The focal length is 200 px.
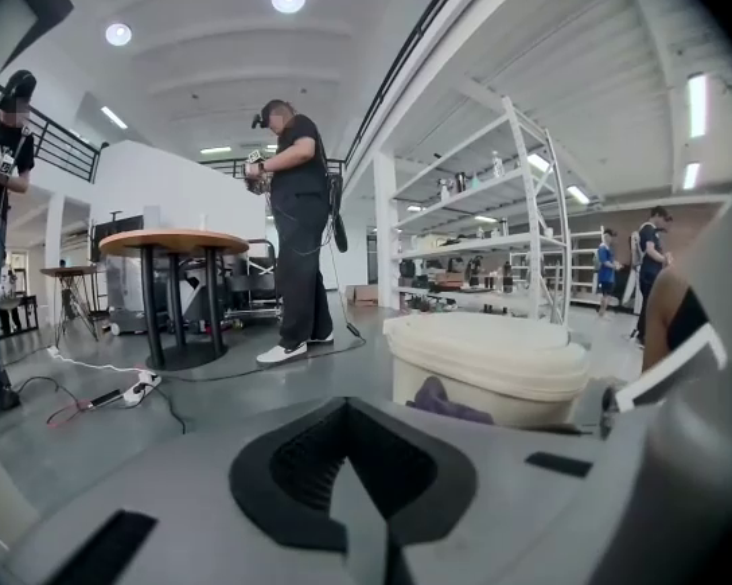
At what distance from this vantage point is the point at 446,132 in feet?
8.018

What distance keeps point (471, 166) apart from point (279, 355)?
7.595ft

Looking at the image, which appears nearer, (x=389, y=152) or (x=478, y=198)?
(x=478, y=198)

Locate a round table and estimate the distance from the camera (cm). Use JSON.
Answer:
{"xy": [172, 242], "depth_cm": 78.1}

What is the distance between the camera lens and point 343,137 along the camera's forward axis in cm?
542.7

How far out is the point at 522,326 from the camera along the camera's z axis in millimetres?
265

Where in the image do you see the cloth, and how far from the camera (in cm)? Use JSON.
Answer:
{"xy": [444, 404], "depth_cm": 18.0}

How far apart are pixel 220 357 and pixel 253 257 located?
5.408 feet

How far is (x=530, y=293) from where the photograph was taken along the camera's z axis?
107.4 cm

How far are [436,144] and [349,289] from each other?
2.734 m

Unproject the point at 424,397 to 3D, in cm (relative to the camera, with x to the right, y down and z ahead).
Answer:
(6.0, 10.5, 18.9)

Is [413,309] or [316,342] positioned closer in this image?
[316,342]

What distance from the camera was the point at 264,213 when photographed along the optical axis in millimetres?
3048

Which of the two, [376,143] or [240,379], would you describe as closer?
[240,379]

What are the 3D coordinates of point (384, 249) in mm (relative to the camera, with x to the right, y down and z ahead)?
(256, -597, 2800)

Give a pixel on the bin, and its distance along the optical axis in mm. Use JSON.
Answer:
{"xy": [489, 367], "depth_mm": 188}

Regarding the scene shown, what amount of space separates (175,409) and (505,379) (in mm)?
998

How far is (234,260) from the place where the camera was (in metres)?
2.268

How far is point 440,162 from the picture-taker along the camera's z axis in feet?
5.501

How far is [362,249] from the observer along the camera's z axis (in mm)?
6043
